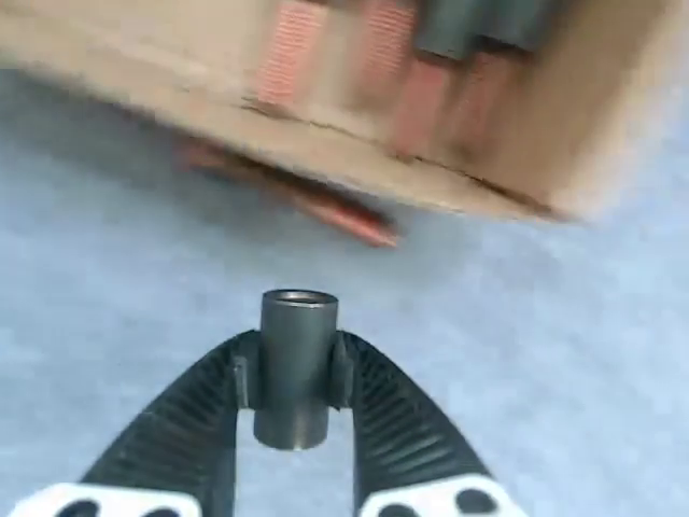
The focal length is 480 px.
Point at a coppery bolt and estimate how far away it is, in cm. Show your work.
Location: (335, 215)
Opposite edges: (179, 140), (397, 236)
Apparent size = √((397 - 179)² + (236 - 140)²) = 238 px
Physical size ≈ 8.0 cm
Depth = focal length × physical size / apparent size = 480 × 8.0 / 238 = 16.1 cm
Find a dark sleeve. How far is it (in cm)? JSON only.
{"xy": [298, 323], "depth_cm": 11.2}
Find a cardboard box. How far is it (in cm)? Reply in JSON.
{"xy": [215, 82], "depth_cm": 15.7}
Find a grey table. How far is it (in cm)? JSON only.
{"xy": [538, 355], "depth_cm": 17.2}
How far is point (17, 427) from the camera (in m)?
0.19
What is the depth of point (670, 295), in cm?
16.4
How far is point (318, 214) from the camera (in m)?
0.16
